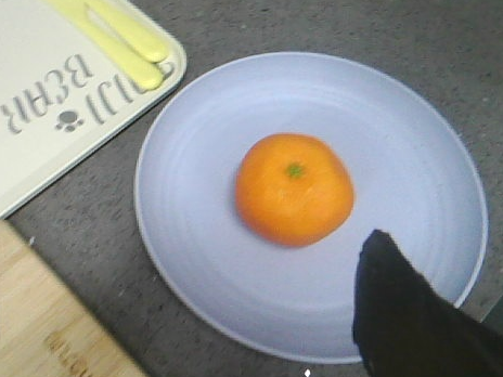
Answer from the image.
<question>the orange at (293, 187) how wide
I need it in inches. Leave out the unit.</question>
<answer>2.7</answer>
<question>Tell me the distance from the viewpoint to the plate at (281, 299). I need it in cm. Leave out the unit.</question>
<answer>34.0</answer>
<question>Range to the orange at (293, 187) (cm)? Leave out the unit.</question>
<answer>31.3</answer>
